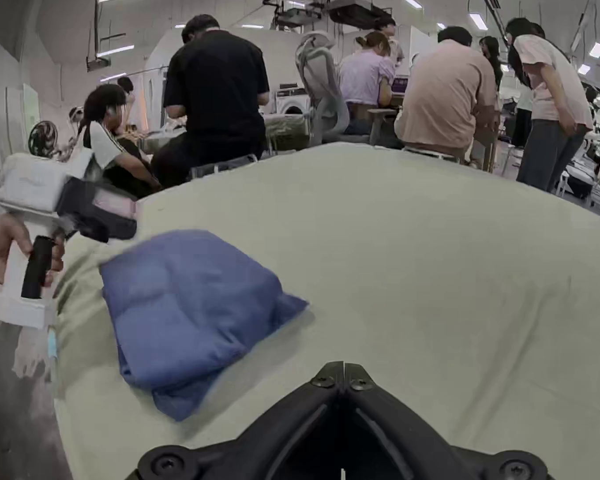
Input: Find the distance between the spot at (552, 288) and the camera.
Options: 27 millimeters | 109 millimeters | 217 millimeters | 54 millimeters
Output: 217 millimeters
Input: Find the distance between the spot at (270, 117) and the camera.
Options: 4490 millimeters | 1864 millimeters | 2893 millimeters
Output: 1864 millimeters
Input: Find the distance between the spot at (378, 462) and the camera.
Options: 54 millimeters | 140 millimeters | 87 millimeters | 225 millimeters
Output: 54 millimeters
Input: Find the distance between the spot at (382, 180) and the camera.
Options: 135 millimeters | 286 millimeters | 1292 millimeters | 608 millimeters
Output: 608 millimeters
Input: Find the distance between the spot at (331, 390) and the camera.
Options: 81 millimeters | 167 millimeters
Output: 81 millimeters
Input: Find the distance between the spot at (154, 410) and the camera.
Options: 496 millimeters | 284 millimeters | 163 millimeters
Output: 163 millimeters
